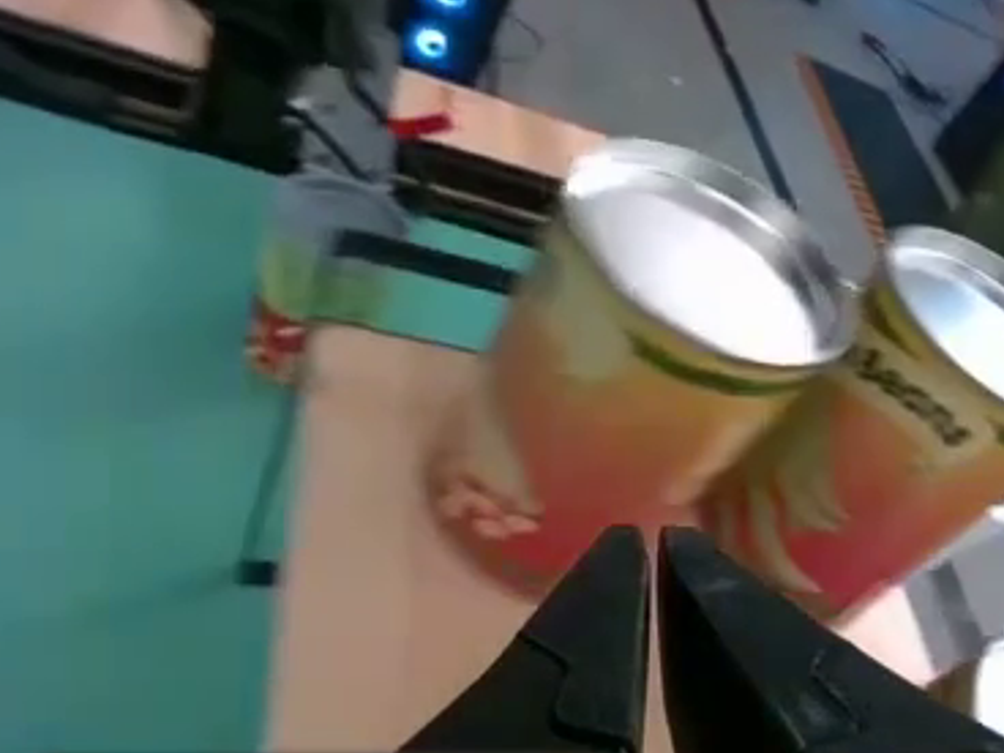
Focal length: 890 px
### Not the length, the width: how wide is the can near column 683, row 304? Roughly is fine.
6 centimetres.

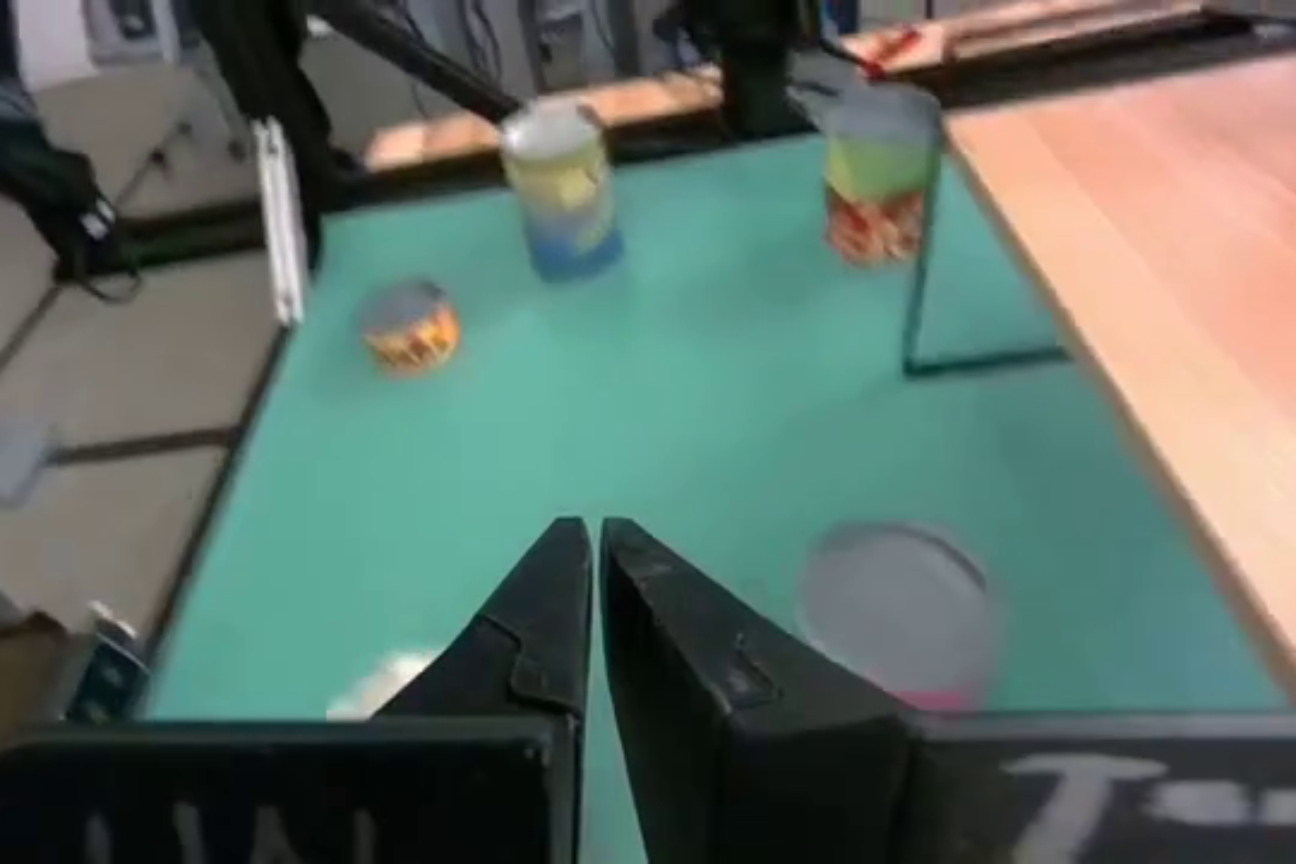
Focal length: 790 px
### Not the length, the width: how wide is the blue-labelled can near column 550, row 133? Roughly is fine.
6 centimetres.

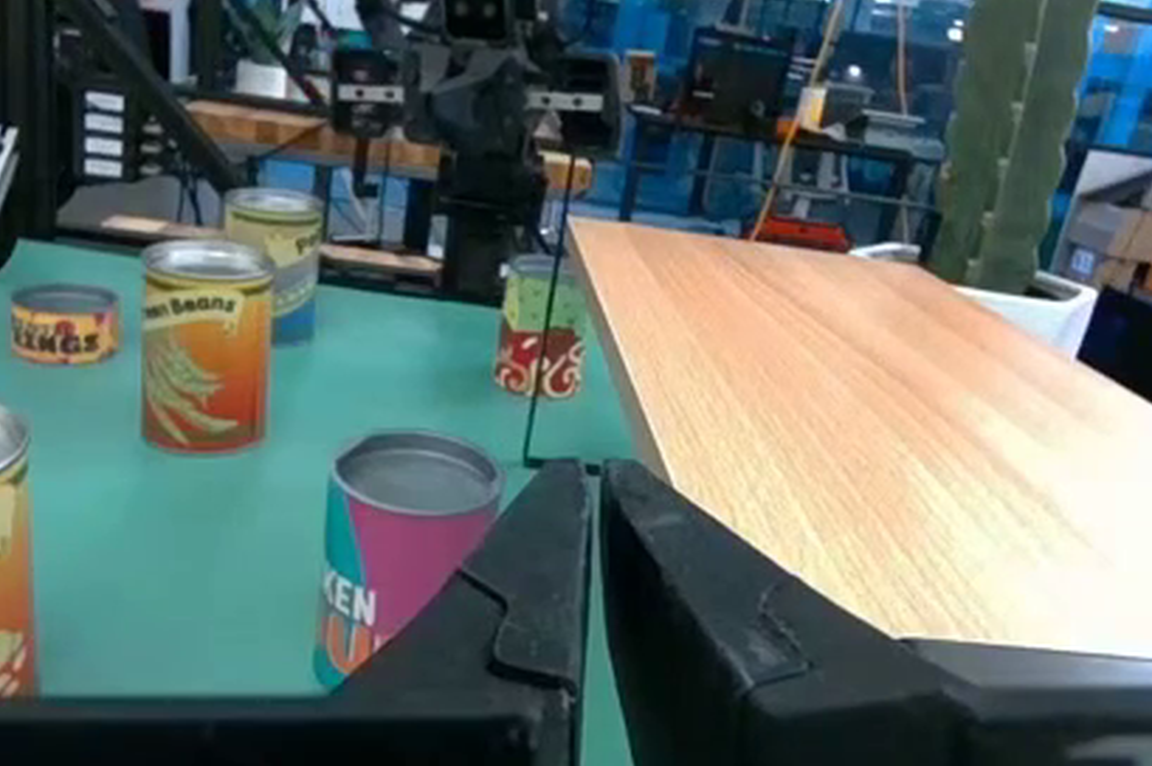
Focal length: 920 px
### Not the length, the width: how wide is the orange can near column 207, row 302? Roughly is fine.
6 centimetres.

